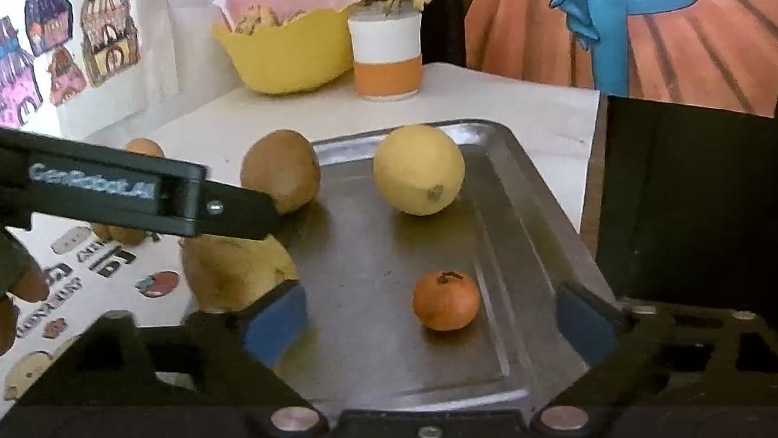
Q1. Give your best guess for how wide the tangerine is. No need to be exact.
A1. Close to 31mm.

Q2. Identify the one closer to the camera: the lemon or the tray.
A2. The lemon is nearer the lens.

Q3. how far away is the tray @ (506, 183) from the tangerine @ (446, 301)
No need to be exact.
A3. They're about 134mm apart.

